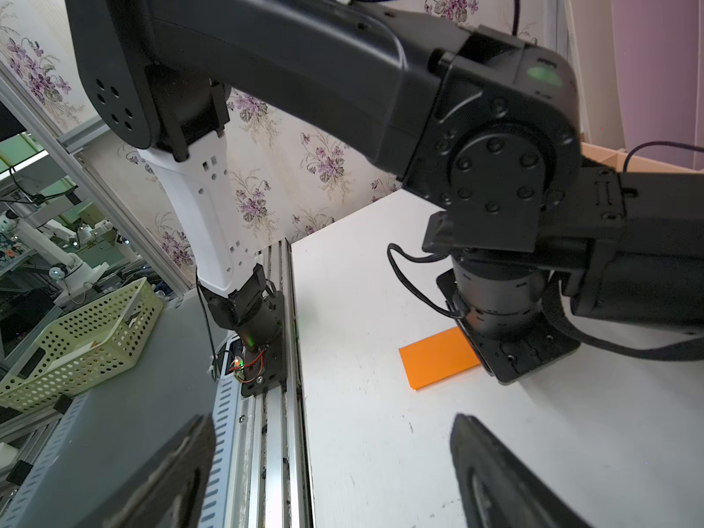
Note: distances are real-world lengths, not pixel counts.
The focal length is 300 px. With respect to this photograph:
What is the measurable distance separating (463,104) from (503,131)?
0.020 m

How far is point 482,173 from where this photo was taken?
0.471 ft

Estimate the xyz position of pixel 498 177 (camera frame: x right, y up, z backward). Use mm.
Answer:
(67, 37, -142)

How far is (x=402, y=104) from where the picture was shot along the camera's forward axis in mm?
141

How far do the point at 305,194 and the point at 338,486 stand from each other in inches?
22.82

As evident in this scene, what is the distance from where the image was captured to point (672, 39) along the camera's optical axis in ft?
0.996

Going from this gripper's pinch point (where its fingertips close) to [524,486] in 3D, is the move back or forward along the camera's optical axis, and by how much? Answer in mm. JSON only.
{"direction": "back", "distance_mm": 27}

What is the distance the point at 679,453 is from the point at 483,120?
0.287m

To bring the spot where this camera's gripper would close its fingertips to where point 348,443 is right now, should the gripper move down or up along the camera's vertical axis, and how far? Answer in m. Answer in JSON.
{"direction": "down", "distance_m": 0.134}

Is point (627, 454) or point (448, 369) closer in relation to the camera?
point (627, 454)

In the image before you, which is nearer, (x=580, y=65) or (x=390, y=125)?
(x=390, y=125)

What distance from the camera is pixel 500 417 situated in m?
0.298

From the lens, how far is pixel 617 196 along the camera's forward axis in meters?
0.160

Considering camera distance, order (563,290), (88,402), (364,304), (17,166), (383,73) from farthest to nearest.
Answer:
(17,166), (88,402), (364,304), (563,290), (383,73)

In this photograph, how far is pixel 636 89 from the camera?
33.6 cm

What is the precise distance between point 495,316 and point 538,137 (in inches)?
5.34

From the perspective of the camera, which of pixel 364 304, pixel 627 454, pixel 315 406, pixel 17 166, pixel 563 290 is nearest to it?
pixel 563 290

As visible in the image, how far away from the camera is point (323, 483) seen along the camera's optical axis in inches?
12.05

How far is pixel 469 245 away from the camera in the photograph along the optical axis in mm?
171

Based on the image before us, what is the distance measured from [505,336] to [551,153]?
159 millimetres

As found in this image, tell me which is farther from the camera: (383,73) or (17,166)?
(17,166)

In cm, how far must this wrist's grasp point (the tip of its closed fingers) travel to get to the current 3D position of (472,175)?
12.1

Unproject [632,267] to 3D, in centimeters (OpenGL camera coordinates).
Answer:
(14.2, -0.2, -16.4)

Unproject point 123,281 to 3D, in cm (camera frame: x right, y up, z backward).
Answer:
(-84.1, -6.1, -102.1)

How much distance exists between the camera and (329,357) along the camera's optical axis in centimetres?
42.3

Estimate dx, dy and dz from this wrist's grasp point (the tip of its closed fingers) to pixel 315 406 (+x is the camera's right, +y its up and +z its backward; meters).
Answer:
(-0.040, -0.118, -0.279)

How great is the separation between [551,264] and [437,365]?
0.696ft
